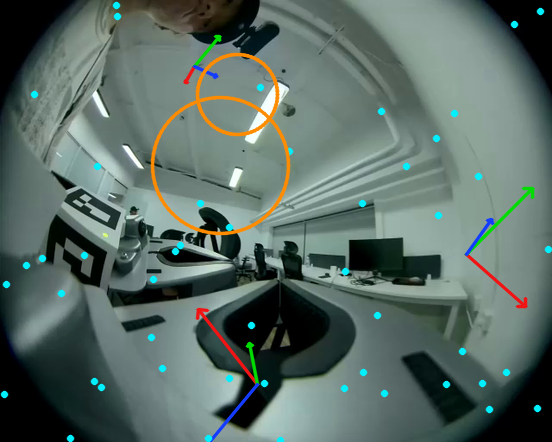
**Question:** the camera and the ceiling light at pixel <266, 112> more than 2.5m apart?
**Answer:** no

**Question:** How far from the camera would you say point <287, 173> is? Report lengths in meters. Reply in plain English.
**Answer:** Around 3.60m.

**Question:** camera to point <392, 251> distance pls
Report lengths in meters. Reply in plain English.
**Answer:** Maybe 1.10m.

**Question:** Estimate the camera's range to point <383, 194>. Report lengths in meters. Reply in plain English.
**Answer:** I'd estimate 1.44m.

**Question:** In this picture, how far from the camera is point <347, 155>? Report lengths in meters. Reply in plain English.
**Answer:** It's roughly 1.95m from the lens.

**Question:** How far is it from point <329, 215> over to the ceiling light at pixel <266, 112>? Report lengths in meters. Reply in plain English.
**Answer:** approx 2.04m

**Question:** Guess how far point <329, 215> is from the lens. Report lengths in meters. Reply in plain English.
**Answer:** Approximately 2.44m.

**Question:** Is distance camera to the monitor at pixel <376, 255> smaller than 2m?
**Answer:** yes

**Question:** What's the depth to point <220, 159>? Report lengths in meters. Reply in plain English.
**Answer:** Close to 3.25m.

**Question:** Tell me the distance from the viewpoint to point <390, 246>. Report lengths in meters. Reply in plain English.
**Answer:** Close to 1.13m.

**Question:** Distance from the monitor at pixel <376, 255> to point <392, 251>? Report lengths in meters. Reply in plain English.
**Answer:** ~0.18m

